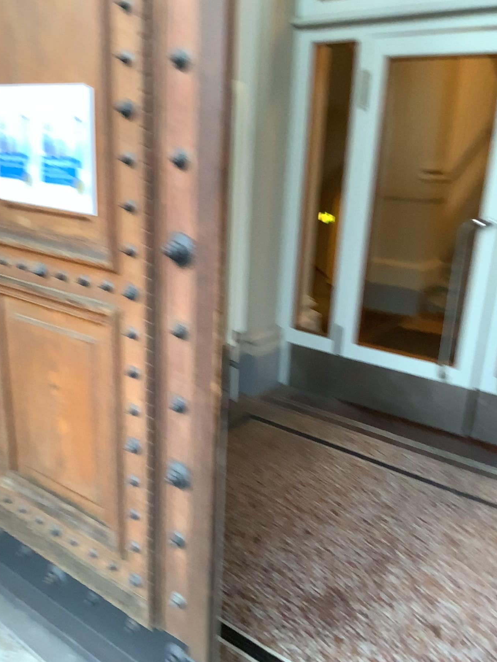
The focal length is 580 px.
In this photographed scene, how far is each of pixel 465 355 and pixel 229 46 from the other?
2627 millimetres

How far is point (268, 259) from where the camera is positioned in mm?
3759

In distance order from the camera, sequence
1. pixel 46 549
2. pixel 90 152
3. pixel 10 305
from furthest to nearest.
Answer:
pixel 46 549, pixel 10 305, pixel 90 152

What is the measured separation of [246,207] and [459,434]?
1858 millimetres

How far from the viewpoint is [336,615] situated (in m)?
2.05

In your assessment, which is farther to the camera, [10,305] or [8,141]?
[10,305]

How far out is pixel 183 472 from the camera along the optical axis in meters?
1.44

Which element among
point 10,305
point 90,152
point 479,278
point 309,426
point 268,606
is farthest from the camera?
point 309,426

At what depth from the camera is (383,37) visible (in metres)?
3.18

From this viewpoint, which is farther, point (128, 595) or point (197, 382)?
point (128, 595)

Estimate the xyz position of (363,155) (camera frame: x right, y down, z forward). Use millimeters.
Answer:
(682, -1038, 3438)

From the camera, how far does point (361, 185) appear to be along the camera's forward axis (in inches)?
138

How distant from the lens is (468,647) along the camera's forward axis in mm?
1944

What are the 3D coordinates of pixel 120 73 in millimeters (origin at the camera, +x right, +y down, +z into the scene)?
(-281, -566, 1275)

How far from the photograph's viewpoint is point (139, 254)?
135cm

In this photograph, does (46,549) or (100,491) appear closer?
(100,491)

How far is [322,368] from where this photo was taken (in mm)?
3862

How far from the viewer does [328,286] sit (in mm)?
3874

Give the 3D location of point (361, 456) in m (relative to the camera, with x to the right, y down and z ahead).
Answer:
(0.61, 0.68, 3.15)

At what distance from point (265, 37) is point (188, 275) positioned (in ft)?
8.52

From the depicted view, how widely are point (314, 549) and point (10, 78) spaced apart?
78.8 inches

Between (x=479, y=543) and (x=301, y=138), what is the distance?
2.51 m

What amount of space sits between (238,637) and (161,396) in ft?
3.37
